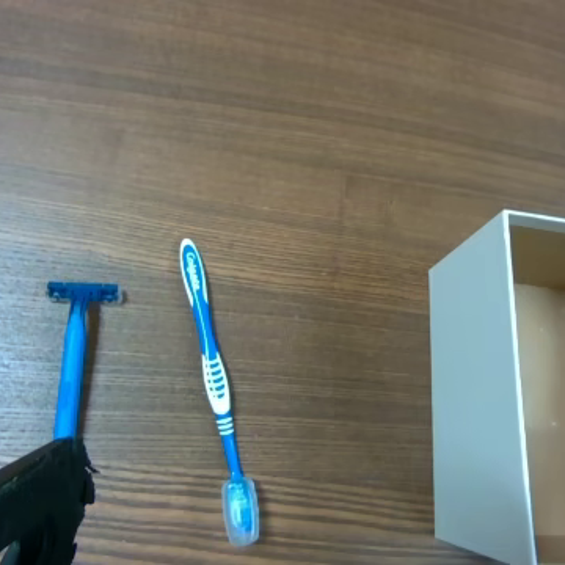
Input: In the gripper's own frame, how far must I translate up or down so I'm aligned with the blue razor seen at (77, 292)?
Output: The TCP, moving up or down in the tool frame to center on the blue razor seen at (77, 292), needs to go 66 millimeters down.
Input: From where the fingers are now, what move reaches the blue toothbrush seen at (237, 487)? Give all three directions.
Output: Move the gripper 54 millimeters left, 158 millimeters down and 137 millimeters forward.
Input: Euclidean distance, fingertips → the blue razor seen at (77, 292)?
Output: 260 millimeters away.
